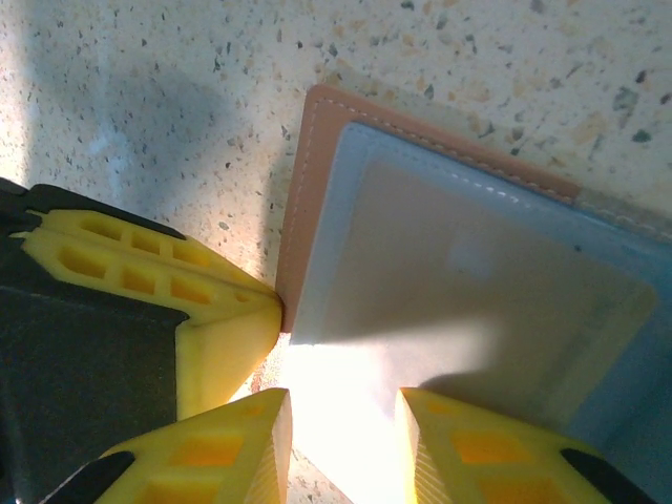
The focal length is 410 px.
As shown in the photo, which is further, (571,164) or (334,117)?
(334,117)

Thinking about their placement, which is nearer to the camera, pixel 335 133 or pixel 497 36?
pixel 497 36

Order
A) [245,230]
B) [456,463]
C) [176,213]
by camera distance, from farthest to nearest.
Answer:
[176,213], [245,230], [456,463]

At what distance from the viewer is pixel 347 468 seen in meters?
0.121

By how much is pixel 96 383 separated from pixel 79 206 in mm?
51

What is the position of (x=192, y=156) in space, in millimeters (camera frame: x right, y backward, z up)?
(-47, -133, 32)

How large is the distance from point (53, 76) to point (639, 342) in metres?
0.226

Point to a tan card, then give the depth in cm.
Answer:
[474, 282], 7.8 cm

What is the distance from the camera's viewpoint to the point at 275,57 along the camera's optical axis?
4.04 inches

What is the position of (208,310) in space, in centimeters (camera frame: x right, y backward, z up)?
(-2.9, -9.4, -1.2)

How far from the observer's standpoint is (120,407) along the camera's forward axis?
8.6 centimetres

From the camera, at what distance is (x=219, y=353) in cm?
9.5

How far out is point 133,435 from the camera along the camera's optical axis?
0.296 feet

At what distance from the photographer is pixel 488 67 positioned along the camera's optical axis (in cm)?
7.4

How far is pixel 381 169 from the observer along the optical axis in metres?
0.086

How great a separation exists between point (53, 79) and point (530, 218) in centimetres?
20.4

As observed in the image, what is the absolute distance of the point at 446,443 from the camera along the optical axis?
0.216 feet

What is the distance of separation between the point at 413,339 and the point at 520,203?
37mm
